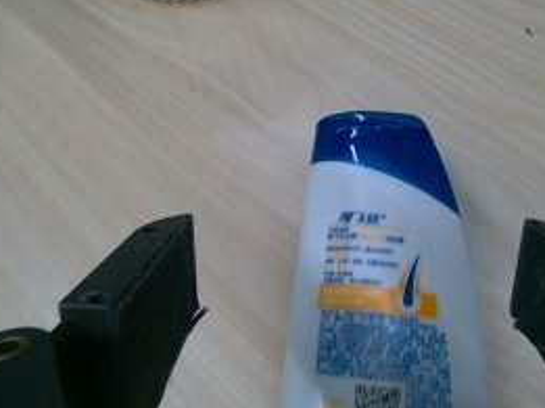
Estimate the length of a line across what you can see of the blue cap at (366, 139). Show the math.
True span ≈ 4.6 cm
Opposite edges: (318, 123), (442, 166)
Apparent span = sqrt((442 - 318)^2 + (166 - 123)^2) = 131 px
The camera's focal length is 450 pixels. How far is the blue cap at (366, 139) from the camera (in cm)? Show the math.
Depth = focal length * true span / apparent span = 450 * 4.6 / 131 = 15.8 cm
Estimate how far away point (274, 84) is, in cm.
21.3
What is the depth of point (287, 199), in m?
0.188
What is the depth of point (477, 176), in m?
0.183
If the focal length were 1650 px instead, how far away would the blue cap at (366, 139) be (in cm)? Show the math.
Depth = focal length * true span / apparent span = 1650 * 4.6 / 131 = 57.9 cm
